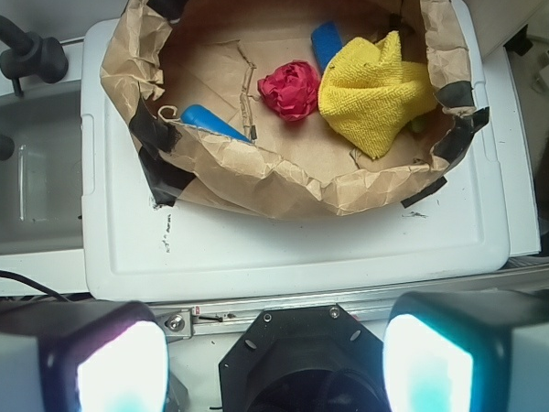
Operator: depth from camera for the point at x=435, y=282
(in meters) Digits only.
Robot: 0.309
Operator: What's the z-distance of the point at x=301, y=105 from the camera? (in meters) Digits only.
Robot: 0.281
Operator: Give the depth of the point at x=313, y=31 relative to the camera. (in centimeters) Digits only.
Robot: 31.6
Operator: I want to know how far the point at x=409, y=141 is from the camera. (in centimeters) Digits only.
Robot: 29.8
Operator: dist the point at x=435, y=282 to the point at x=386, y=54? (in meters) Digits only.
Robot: 0.226
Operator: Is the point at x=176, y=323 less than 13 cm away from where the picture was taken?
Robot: nope
